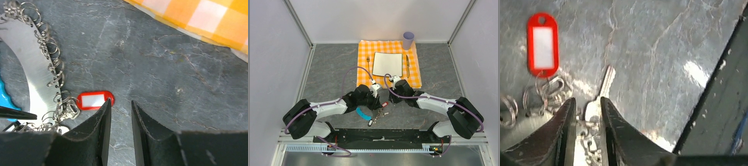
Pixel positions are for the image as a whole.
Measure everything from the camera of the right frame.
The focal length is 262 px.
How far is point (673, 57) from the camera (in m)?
0.25
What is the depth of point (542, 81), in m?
0.20
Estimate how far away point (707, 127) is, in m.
0.26
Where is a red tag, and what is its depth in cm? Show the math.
Pixel: (542, 43)
Endpoints: (542, 12), (542, 78)
Span in the image = 78 - 12 = 66 px
Actual span ≈ 4.9 cm
Distance = focal length · actual span / span in the image = 262 · 4.9 / 66 = 19.5 cm
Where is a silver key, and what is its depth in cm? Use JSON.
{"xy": [604, 81], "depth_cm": 21.7}
